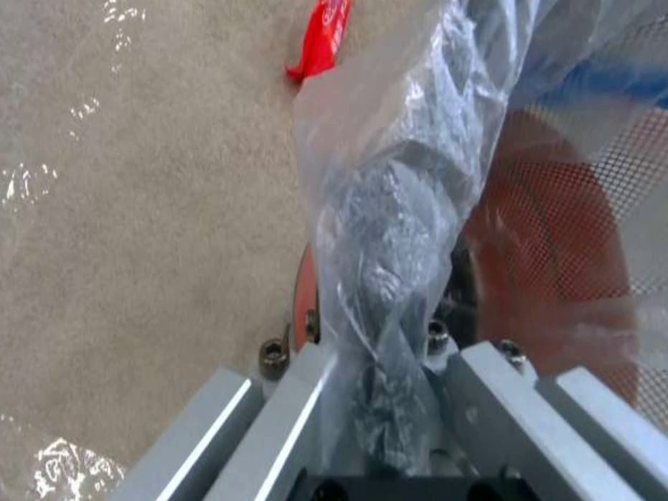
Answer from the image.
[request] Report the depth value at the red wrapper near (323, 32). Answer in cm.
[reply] about 46.0cm
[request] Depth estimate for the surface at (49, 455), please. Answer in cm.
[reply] about 29.8cm
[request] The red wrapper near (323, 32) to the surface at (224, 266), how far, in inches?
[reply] about 10.4in
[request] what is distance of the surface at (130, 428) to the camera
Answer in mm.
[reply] about 325mm
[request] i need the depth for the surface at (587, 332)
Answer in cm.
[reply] about 19.5cm
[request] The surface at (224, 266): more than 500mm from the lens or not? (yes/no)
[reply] no
